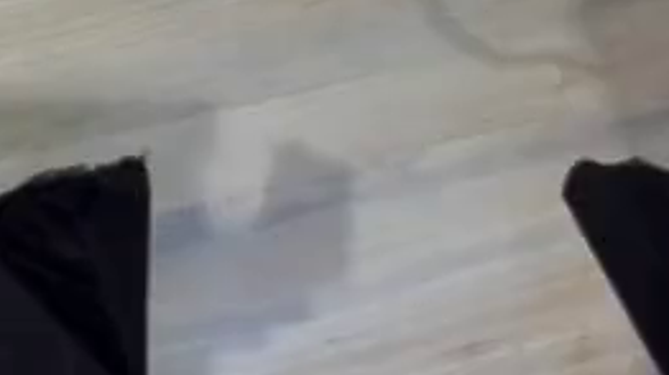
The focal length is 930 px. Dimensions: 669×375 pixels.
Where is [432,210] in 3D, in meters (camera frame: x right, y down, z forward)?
(0.052, 0.012, 0.538)

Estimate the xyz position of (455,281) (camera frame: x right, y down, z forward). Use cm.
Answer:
(6.4, 5.1, 54.3)

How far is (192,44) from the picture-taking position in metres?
0.492

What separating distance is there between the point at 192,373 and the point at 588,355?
225 millimetres

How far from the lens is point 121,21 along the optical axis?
1.573ft

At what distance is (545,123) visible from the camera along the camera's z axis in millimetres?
558

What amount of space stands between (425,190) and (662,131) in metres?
0.147

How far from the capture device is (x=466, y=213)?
544 mm

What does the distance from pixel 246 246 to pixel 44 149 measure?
4.72 inches

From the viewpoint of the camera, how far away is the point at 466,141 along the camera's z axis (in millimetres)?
543

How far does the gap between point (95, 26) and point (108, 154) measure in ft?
0.224

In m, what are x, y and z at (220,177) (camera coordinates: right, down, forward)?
(-0.061, -0.005, 0.499)

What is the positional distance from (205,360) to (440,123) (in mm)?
184

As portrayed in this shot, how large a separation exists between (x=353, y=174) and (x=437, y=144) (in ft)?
0.169

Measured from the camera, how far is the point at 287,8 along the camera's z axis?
20.02 inches

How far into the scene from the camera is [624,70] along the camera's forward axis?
57.3cm

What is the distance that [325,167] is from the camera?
51.8 cm

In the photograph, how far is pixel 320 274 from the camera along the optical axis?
0.518m
